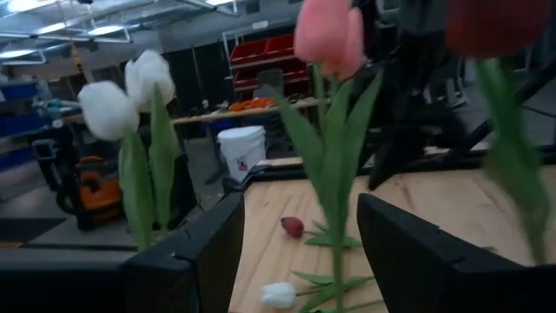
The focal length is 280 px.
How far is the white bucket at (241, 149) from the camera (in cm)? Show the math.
True span ≈ 42.7 cm
Opposite edges: (222, 158), (265, 149)
Span in the image = √((265 - 222)² + (158 - 149)²) = 44 px
Distance from the camera = focal length · true span / span in the image = 280 · 42.7 / 44 = 271.7 cm
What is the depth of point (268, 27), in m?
4.035
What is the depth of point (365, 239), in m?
0.098
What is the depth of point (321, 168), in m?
0.180
